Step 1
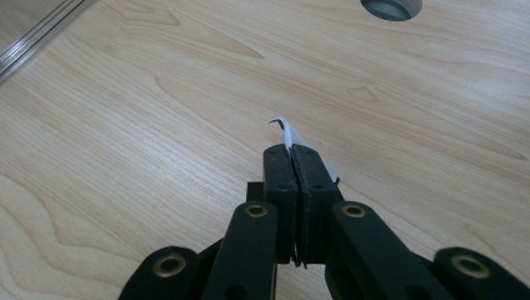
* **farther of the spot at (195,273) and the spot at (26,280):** the spot at (26,280)
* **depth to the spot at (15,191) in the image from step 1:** 15.3 cm
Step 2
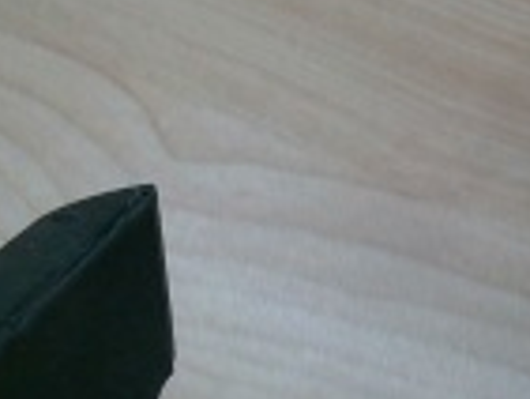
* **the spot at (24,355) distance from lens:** 7.3 cm
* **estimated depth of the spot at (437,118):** 18.4 cm
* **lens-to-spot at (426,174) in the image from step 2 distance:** 17.8 cm
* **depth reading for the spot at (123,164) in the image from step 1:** 16.0 cm
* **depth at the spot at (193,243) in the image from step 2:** 18.5 cm
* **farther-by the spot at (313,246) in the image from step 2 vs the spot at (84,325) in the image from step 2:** 9.6 cm
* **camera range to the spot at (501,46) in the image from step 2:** 18.9 cm
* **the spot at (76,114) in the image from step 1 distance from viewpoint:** 17.3 cm
